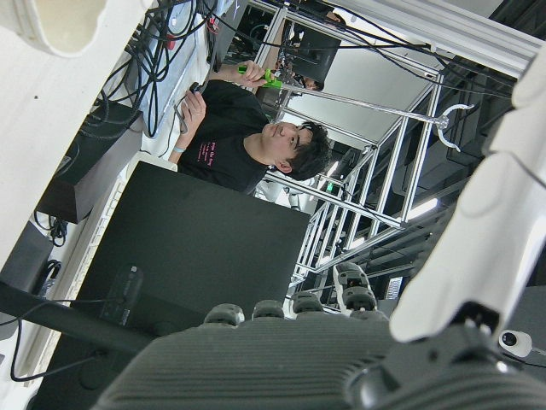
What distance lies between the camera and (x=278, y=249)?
2.100 feet

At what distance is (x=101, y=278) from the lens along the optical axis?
0.62m

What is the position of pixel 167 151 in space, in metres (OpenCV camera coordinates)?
(-0.318, -0.168, 1.180)

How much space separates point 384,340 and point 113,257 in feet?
2.01

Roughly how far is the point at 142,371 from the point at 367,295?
0.12 meters

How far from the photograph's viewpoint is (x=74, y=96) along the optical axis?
45.9cm

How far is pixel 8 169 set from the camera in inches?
15.40

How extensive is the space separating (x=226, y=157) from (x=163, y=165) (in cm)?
53.9

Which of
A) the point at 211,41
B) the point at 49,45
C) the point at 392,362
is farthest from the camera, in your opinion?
the point at 211,41

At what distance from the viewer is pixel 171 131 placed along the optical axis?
44.74 inches

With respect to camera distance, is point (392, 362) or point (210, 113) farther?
point (210, 113)

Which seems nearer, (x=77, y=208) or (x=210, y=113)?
(x=77, y=208)

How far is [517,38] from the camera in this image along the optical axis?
1.874 ft

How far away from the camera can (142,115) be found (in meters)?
0.72

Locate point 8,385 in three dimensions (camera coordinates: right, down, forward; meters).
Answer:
(-0.482, 0.323, 0.713)

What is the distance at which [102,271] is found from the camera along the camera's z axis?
62.8cm

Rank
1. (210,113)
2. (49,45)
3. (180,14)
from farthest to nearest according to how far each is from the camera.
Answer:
(210,113) → (180,14) → (49,45)

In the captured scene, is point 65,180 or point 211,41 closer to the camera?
point 65,180

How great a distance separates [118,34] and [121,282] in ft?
1.18

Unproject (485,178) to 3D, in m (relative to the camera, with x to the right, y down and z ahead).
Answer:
(0.043, -0.006, 0.080)

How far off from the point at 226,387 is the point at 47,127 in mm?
440

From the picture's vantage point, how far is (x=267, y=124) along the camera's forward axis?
60.89 inches

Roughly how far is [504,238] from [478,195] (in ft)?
0.03
